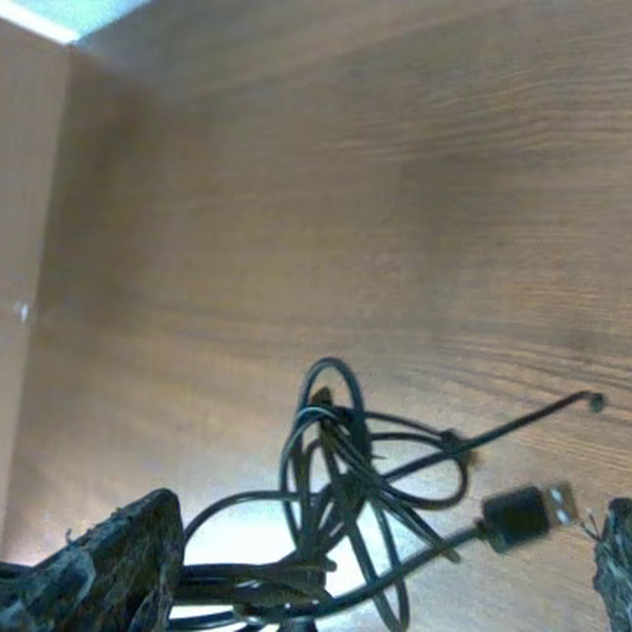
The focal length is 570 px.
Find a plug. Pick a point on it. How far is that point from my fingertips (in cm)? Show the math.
Where the fingertips would meet: pixel (395, 523), depth ≈ 9.5 cm
Plug: pixel (525, 511), depth ≈ 35.1 cm
Forward = object depth - fingertip depth = 35.1 - 9.5 = 25.6 cm
Right of the fingertips ≈ 8.0 cm
Down from the fingertips ≈ 8.7 cm
Straight-line distance = √(forward² + right² + down²) = √(25.6² + 8.0² + 8.7²) = 28.2 cm
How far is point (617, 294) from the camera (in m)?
0.331
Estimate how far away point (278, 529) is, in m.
0.483
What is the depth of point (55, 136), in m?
0.869
